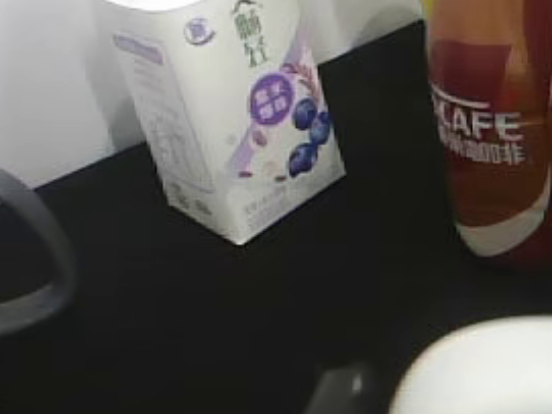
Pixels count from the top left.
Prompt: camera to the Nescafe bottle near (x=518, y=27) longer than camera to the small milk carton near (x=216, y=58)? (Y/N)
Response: N.

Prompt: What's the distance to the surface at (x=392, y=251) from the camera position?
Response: 33.3 cm.

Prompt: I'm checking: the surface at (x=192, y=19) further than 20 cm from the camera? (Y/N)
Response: Y.

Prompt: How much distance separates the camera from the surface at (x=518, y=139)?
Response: 28.4 cm.

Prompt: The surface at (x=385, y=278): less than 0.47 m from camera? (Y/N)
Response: Y.

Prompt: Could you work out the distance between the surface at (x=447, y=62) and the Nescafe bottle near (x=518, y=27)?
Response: 2.5 cm.

